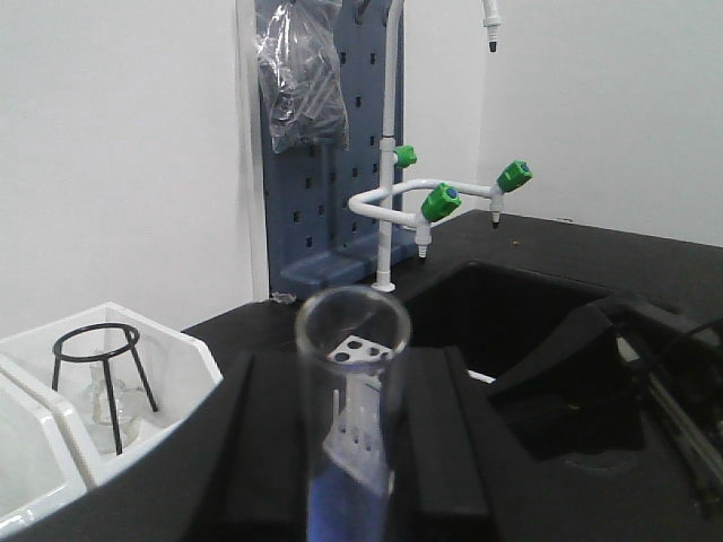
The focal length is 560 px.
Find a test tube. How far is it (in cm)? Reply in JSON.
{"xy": [353, 328], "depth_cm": 10.5}
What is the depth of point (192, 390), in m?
0.617
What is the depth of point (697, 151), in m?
1.268
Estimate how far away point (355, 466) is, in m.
0.099
